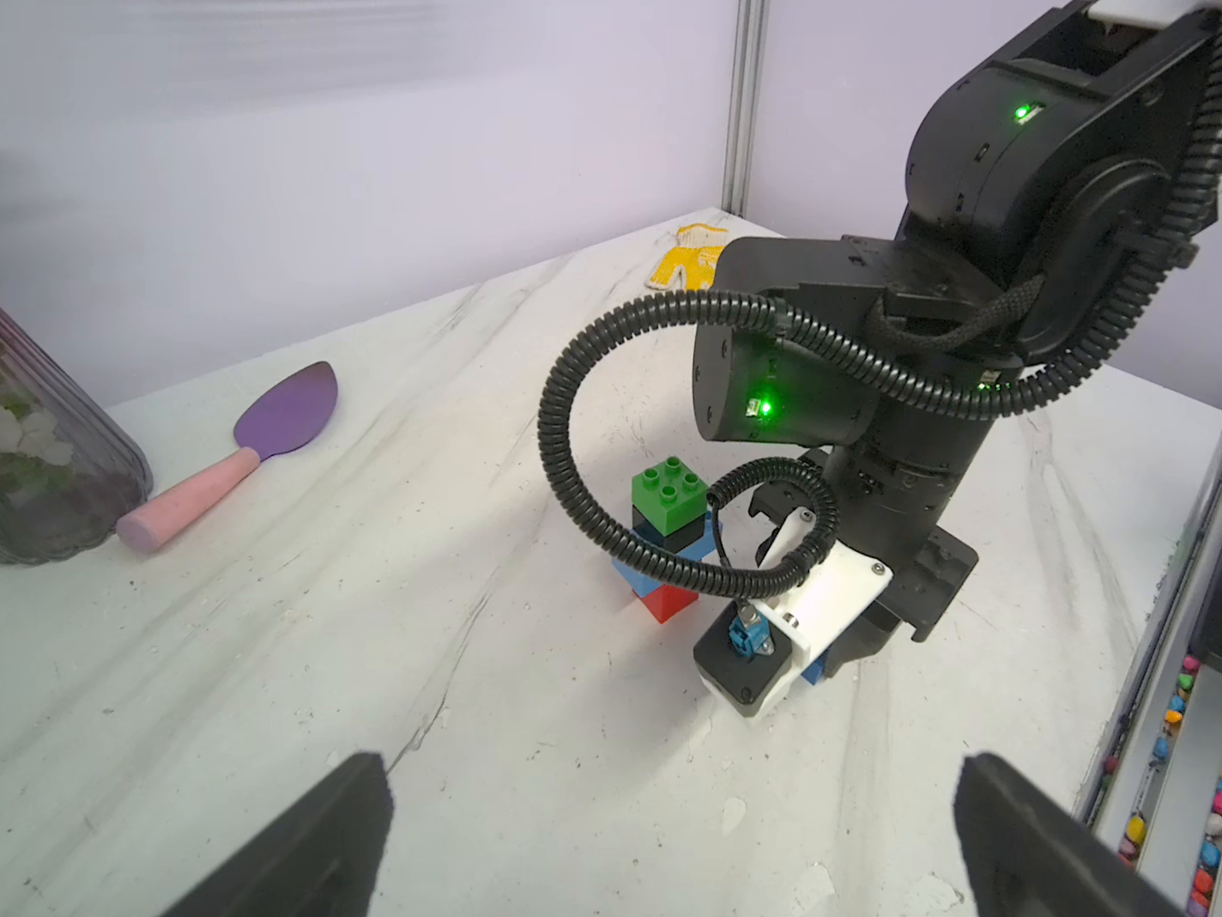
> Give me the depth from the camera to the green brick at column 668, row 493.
Approximately 0.320 m
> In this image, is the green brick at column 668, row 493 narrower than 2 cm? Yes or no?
No
